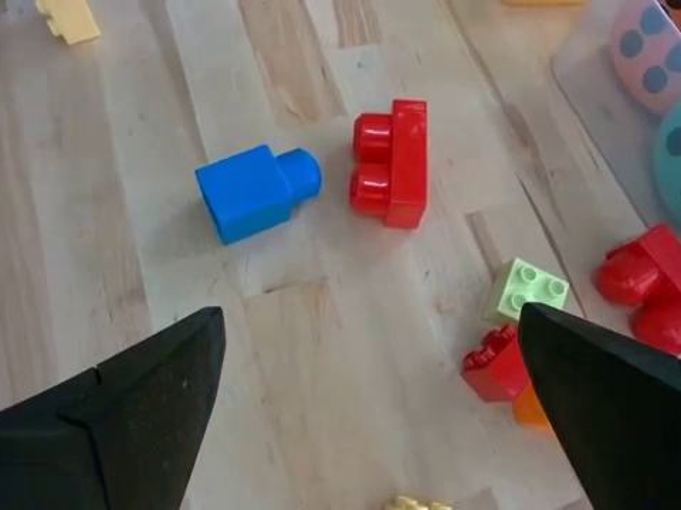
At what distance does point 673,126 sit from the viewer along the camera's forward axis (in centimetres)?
24.4

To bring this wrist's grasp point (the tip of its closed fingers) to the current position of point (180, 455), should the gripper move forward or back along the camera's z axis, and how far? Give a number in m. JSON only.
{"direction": "back", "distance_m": 0.026}

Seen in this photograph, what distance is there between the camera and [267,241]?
9.67 inches

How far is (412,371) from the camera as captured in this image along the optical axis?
233 mm

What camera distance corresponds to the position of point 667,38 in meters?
0.224

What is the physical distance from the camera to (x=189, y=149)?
25.7 cm

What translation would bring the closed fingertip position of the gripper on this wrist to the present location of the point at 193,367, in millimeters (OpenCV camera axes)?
(-38, 4, -22)

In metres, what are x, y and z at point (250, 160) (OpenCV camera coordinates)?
(-0.044, -0.046, 0.224)

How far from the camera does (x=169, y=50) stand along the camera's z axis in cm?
27.6

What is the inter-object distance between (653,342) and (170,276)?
25.4 centimetres

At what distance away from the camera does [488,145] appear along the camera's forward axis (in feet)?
0.932

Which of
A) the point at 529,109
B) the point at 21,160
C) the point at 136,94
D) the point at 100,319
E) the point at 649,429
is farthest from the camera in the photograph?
the point at 529,109

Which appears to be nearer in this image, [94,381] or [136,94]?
[94,381]

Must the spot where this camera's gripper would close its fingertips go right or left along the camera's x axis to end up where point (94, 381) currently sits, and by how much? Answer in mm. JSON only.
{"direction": "left", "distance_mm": 48}

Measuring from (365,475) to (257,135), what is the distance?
0.189 meters

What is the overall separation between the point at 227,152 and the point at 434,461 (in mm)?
195

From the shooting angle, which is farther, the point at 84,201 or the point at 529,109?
the point at 529,109

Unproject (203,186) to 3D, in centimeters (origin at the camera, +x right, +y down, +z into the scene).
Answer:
(-6.4, -3.2, 21.7)

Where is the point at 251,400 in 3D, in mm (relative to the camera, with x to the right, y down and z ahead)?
(-42, 69, 219)

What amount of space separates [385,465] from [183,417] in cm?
15.9

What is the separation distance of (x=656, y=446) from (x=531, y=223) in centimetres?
21.7

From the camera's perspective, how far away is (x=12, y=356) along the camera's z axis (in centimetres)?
21.1

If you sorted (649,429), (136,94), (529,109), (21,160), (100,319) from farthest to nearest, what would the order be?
1. (529,109)
2. (136,94)
3. (21,160)
4. (100,319)
5. (649,429)

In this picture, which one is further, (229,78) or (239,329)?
(229,78)

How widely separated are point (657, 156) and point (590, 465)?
25.1 centimetres

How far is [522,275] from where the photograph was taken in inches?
9.18

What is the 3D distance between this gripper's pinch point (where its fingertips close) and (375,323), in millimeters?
131
